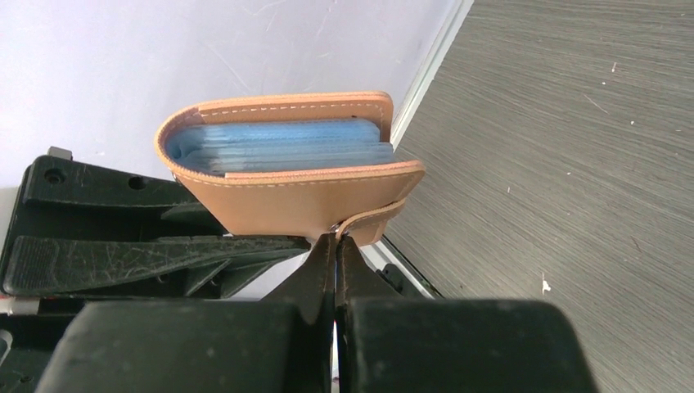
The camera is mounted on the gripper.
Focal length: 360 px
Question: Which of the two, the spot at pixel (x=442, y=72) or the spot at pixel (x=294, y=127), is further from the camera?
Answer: spot at pixel (x=442, y=72)

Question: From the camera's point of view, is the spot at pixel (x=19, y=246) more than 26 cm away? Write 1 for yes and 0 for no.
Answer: 0

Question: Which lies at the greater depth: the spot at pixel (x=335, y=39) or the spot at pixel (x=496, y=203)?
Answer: spot at pixel (x=335, y=39)

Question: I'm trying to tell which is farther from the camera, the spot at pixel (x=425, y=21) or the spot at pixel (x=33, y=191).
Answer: spot at pixel (x=425, y=21)

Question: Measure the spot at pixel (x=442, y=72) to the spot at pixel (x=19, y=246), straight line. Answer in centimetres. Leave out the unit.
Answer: 56

